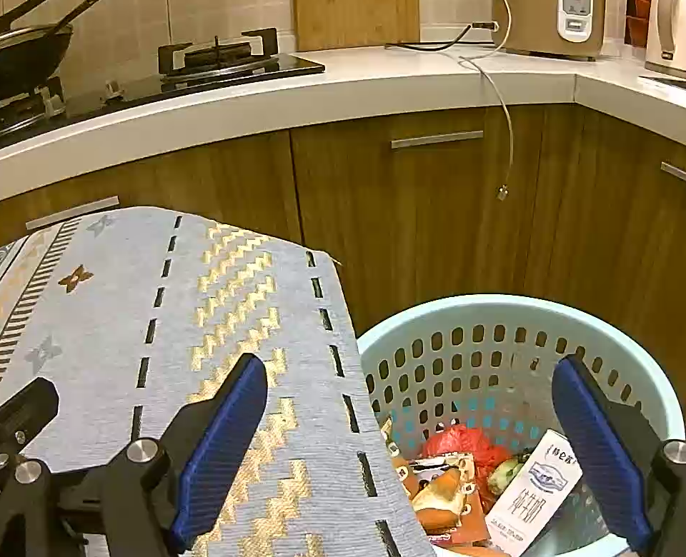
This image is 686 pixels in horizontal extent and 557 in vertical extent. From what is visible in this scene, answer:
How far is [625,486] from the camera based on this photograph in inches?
2.52

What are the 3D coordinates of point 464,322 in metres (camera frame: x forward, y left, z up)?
(0.399, -0.112, -0.042)

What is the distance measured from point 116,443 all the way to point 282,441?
0.324 ft

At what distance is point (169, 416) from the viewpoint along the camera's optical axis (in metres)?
0.228

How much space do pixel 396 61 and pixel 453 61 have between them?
0.304 feet

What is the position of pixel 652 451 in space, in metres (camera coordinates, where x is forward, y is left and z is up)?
(0.067, -0.060, -0.037)

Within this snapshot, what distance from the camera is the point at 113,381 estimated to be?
254 millimetres

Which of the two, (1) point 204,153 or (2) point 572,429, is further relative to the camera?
(1) point 204,153

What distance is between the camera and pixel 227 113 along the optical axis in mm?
473

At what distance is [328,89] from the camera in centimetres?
49.0

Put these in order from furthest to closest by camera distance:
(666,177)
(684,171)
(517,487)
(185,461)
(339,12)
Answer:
(339,12), (666,177), (684,171), (517,487), (185,461)

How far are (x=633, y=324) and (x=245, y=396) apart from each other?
686mm

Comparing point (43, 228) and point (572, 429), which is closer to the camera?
point (572, 429)

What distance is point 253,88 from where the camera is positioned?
495 mm

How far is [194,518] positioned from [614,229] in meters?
0.698

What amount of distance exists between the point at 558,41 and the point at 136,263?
83.0 cm

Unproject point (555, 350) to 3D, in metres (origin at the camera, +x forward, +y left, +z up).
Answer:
(0.377, -0.198, -0.071)

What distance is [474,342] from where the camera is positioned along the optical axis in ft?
1.343

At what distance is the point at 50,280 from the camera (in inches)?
14.43

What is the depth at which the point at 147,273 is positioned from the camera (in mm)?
352

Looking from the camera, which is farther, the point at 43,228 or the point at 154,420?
the point at 43,228

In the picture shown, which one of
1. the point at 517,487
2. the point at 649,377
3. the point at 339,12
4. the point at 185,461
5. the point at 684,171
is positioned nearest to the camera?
the point at 185,461

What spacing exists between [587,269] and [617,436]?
708 mm
